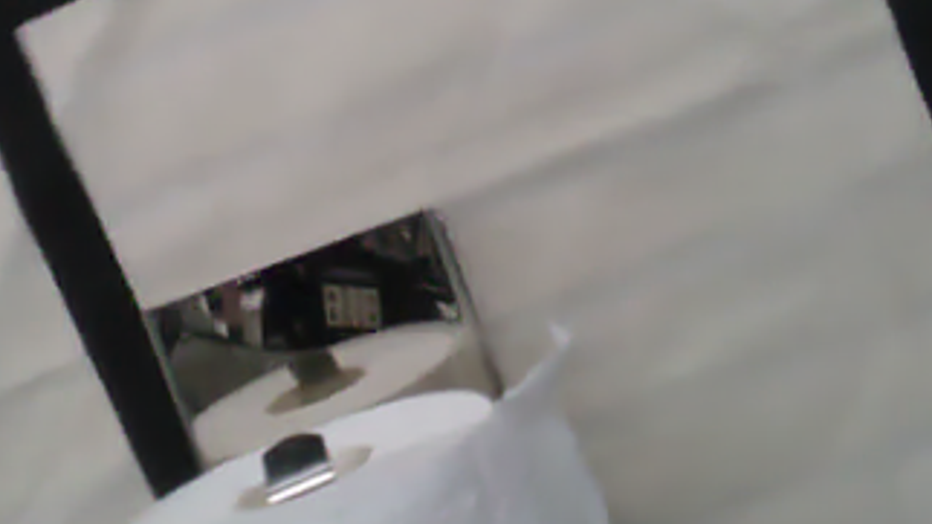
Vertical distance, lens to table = 15.7 inches
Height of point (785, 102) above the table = 0.0 inches
